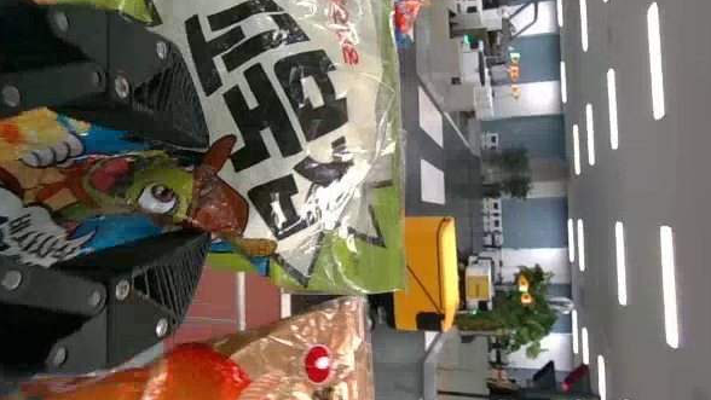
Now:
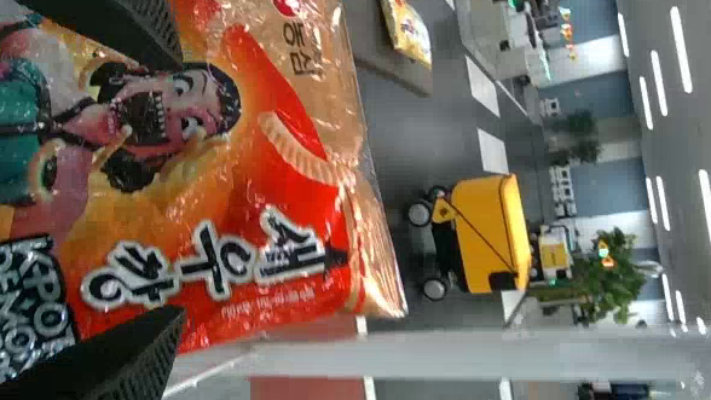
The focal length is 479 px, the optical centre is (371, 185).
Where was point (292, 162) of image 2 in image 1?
out of view
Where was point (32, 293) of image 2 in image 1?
out of view
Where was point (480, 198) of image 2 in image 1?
[418, 239]
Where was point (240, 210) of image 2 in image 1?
out of view
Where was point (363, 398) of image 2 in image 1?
out of view
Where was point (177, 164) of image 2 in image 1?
out of view
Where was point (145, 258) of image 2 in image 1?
out of view
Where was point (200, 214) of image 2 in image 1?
out of view
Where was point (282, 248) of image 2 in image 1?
out of view
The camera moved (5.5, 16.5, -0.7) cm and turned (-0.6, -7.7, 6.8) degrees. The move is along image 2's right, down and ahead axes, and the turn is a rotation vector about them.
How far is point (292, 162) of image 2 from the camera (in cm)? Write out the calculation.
Match in image 1: out of view, so can't triangulate
Depth by eye ≈ 19.9 cm
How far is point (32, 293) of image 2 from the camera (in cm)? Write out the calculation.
Match in image 1: out of view, so can't triangulate
Depth by eye ≈ 16.6 cm
